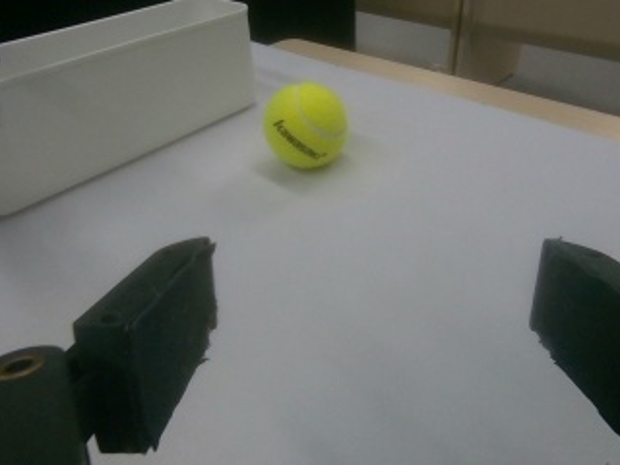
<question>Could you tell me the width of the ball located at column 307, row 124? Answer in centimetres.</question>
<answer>Around 6.4 cm</answer>
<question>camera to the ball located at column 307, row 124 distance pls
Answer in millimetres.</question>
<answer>Around 310 mm</answer>
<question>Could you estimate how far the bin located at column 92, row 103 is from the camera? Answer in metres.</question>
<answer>Around 0.326 m</answer>
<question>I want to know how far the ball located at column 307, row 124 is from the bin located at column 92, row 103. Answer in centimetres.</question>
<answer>Around 17.1 cm</answer>
